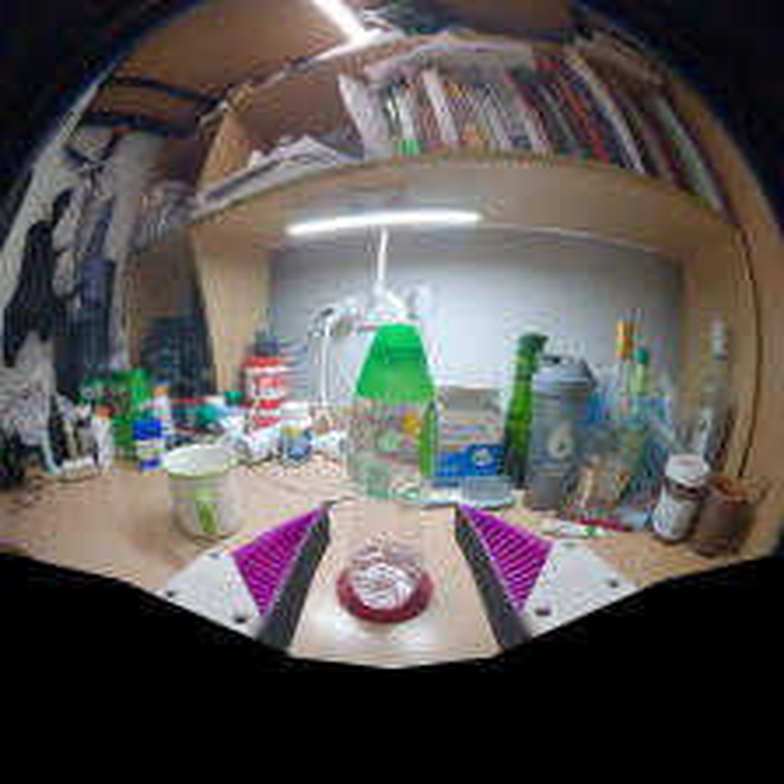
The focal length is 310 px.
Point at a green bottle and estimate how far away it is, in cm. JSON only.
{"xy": [393, 425], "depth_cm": 18.0}
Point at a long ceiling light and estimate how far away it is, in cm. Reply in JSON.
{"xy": [397, 215], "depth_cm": 38.7}
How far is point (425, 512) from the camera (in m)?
0.392
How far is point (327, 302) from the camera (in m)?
0.704
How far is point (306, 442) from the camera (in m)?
0.513
